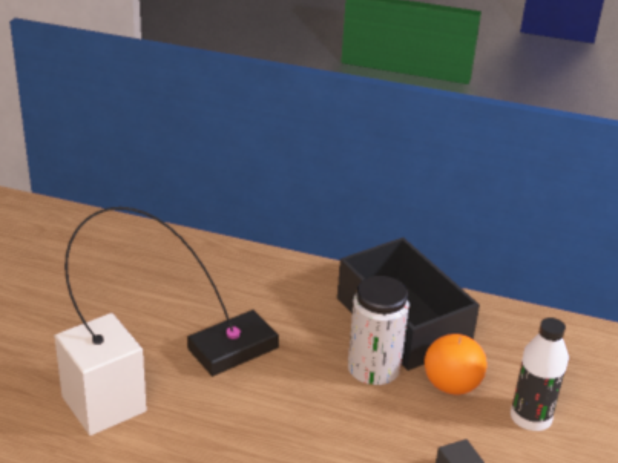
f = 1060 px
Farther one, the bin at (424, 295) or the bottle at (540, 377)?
the bin

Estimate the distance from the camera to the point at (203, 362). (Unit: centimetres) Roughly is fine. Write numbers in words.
one hundred forty-three centimetres

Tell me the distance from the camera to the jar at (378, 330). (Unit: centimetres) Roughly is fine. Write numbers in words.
one hundred thirty-seven centimetres

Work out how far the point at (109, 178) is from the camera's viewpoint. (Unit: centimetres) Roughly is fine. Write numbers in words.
two hundred thirteen centimetres

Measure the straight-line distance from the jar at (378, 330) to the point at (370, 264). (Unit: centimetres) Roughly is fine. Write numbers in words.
twenty-one centimetres

